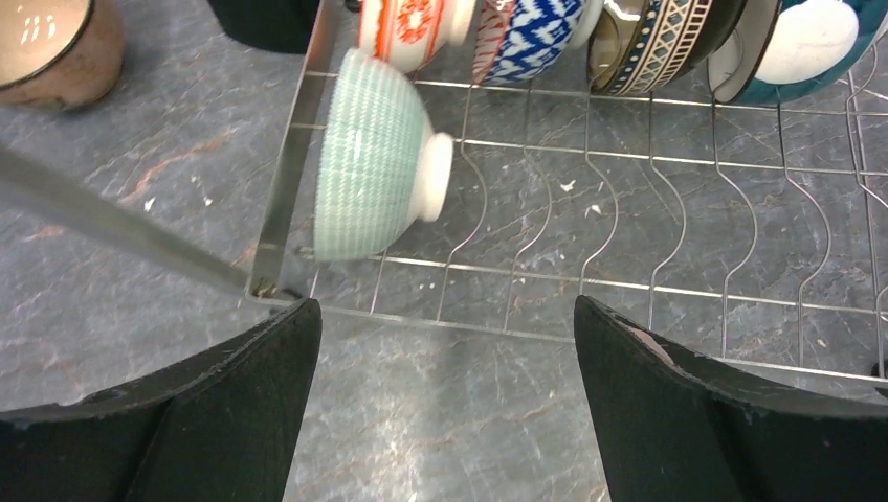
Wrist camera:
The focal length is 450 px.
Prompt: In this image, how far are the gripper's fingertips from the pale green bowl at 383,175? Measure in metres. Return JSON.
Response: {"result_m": 0.080}

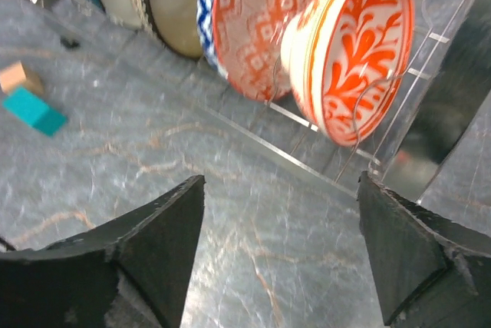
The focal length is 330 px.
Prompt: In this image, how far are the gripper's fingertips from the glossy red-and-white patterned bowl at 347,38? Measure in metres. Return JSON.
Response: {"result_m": 0.150}

